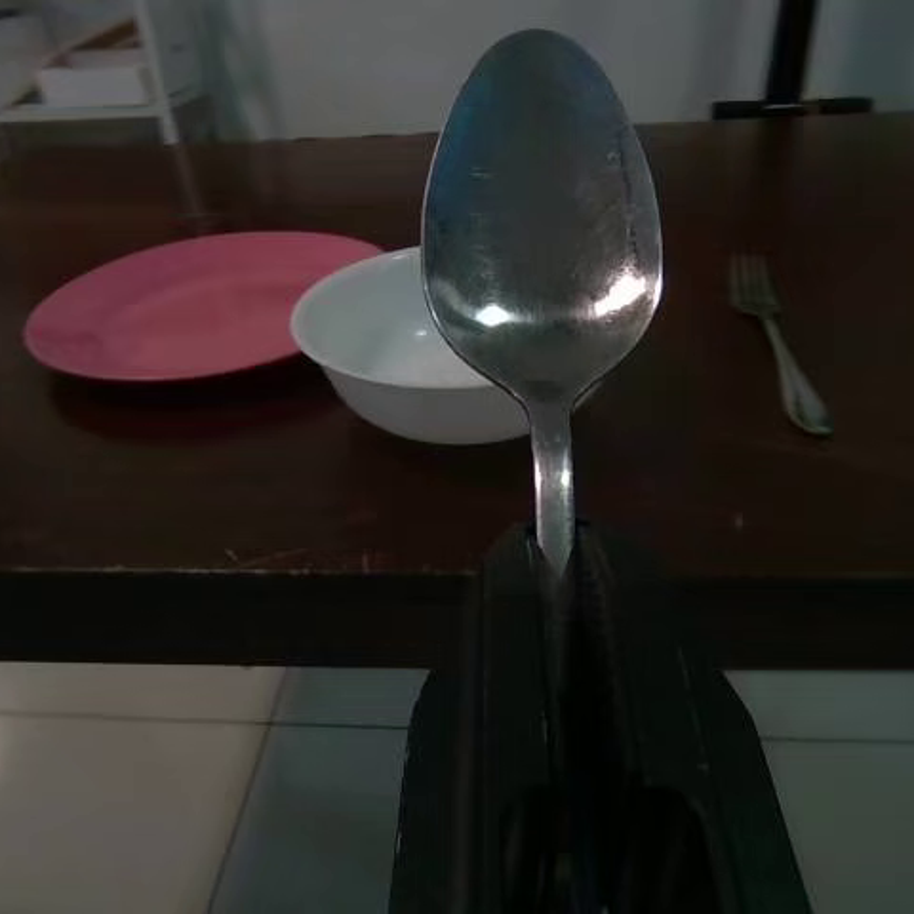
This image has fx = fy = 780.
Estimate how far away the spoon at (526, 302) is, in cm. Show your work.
Physical span ≈ 3.8 cm
Opposite edges: (429, 302), (657, 302)
Span in the image = 657 − 429 = 228 px
Depth = focal length × physical span ÷ span in the image = 780 × 3.8 ÷ 228 = 13.0 cm
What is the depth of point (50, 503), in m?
0.32
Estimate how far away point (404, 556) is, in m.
0.28
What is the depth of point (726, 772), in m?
0.07
